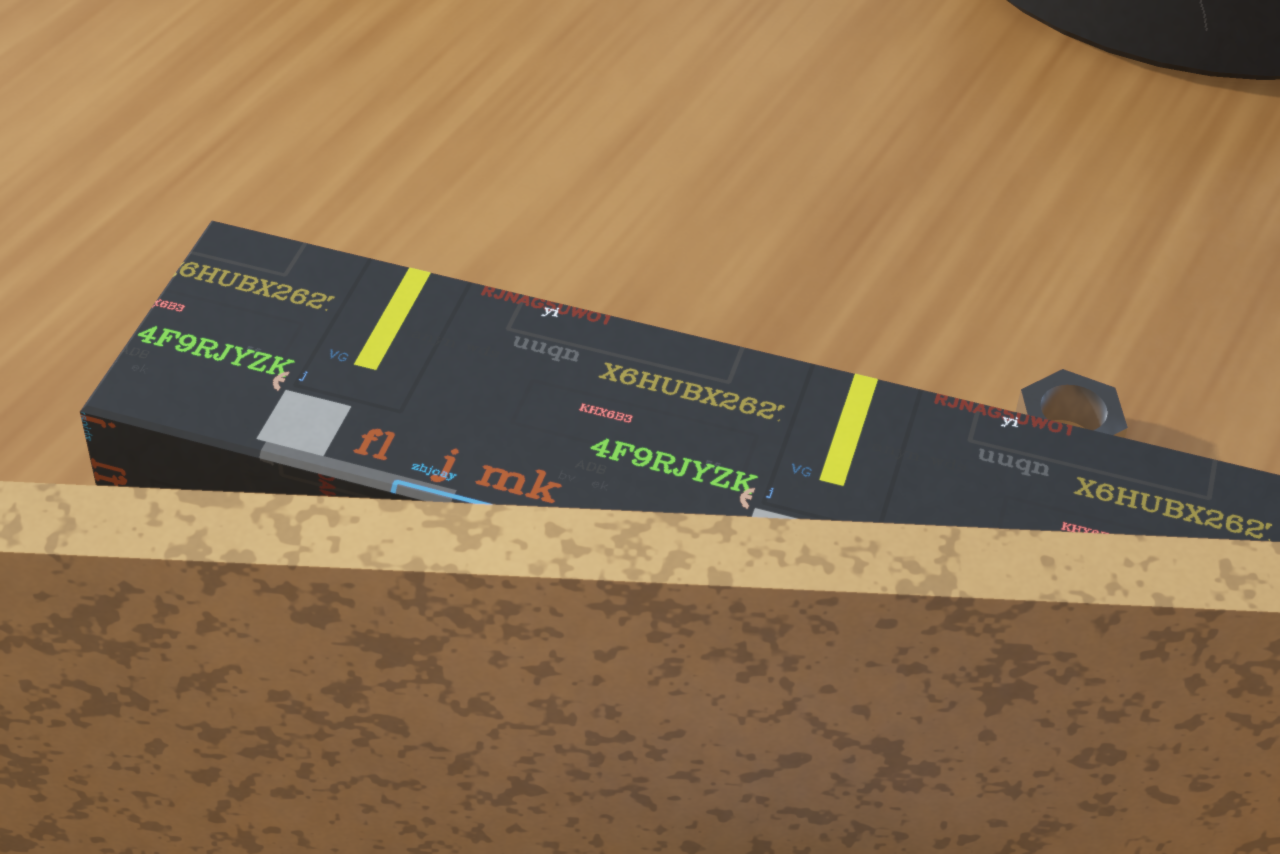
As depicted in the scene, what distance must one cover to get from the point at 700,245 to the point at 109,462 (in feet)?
0.408

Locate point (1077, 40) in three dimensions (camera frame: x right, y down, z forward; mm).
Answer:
(90, -79, 434)

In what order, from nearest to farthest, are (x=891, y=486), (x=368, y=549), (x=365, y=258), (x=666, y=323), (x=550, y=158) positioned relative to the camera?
(x=368, y=549) → (x=891, y=486) → (x=365, y=258) → (x=666, y=323) → (x=550, y=158)

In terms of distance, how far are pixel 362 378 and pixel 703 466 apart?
0.051 m

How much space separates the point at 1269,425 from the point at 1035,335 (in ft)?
0.140

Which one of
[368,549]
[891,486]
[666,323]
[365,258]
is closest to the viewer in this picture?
[368,549]

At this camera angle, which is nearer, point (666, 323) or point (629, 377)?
point (629, 377)

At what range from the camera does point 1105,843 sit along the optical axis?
0.878 ft

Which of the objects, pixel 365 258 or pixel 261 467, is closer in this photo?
pixel 261 467

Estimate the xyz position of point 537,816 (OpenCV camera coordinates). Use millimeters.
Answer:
(-13, 49, 267)

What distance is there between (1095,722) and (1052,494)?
0.173 feet

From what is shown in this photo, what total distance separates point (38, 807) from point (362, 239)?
14.3 centimetres

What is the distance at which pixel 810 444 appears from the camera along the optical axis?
0.300 metres

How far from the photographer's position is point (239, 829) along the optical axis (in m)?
0.271

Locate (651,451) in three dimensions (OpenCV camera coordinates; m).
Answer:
(0.002, 0.003, 0.298)

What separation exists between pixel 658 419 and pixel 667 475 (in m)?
0.011

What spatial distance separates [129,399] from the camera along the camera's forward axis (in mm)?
301

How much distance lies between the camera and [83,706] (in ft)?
0.829

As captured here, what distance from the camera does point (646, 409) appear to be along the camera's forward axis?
30.4 cm

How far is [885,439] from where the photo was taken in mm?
301

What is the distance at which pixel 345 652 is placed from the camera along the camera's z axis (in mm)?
244

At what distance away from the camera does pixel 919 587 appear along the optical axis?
23.4cm

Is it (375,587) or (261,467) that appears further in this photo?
(261,467)
